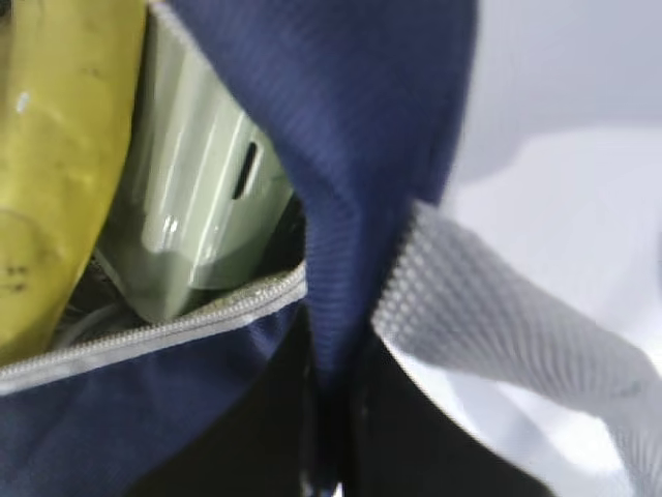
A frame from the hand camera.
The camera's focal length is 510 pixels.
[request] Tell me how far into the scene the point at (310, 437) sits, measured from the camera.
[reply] The depth is 7.2 centimeters.
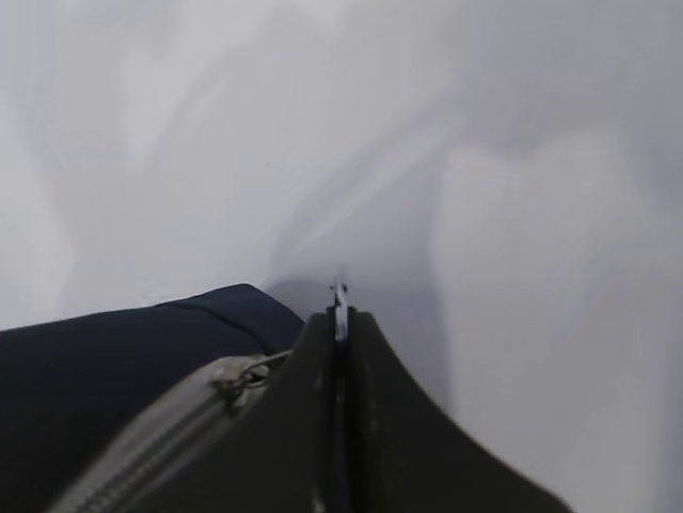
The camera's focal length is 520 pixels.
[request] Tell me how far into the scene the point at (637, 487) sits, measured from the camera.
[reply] The depth is 19.8 centimeters.
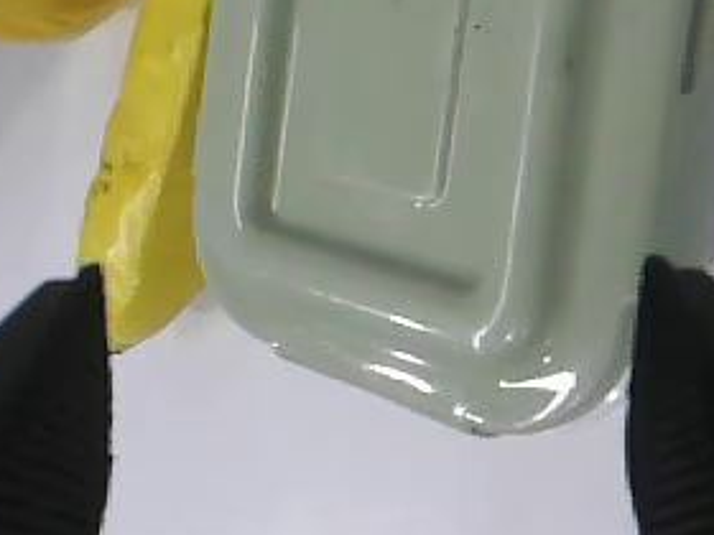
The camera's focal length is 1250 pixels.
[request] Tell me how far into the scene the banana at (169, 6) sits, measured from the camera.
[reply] The depth is 29.0 centimeters.
